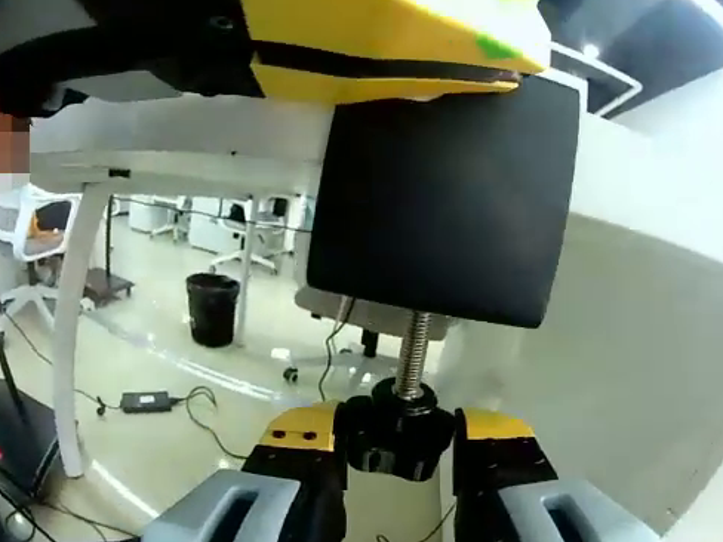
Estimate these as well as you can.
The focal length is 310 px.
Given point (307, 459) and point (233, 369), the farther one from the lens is point (233, 369).
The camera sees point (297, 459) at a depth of 72 mm.
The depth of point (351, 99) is 60 mm.
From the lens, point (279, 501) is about 54 mm away.
